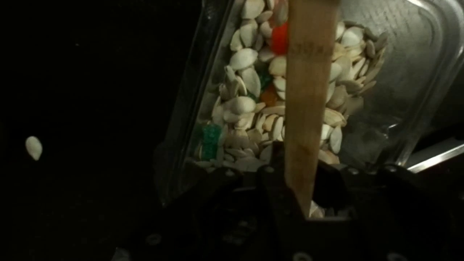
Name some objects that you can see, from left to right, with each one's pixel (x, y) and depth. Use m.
- white pumpkin seed: [236, 44]; 0.175 m
- white pumpkin seed: [244, 58]; 0.177 m
- white pumpkin seed: [248, 29]; 0.172 m
- white pumpkin seed: [265, 16]; 0.171 m
- white pumpkin seed: [265, 29]; 0.172 m
- white pumpkin seed: [267, 125]; 0.196 m
- orange candy: [269, 96]; 0.186 m
- white pumpkin seed: [277, 126]; 0.196 m
- white pumpkin seed: [277, 66]; 0.171 m
- red candy: [279, 46]; 0.172 m
- white pumpkin seed: [279, 82]; 0.174 m
- white pumpkin seed: [335, 138]; 0.196 m
- white pumpkin seed: [340, 27]; 0.184 m
- white pumpkin seed: [352, 36]; 0.184 m
- clear plastic container: [423, 56]; 0.157 m

